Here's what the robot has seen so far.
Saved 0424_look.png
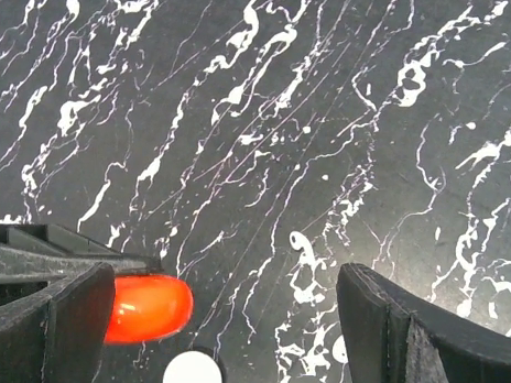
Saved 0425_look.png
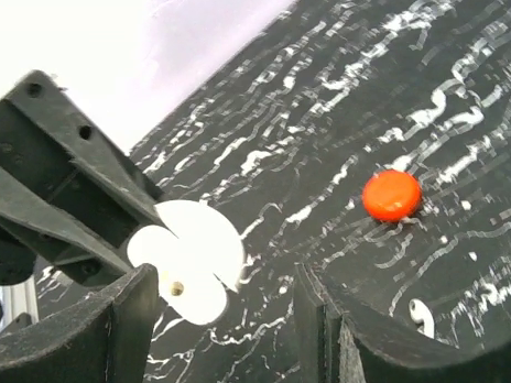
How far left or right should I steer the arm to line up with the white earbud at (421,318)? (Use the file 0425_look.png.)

13.6cm right

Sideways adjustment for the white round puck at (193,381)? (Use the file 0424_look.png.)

3.7cm left

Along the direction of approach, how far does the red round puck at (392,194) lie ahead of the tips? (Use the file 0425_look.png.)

roughly 17.3cm

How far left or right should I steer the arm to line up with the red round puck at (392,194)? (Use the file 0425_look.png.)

13.6cm right

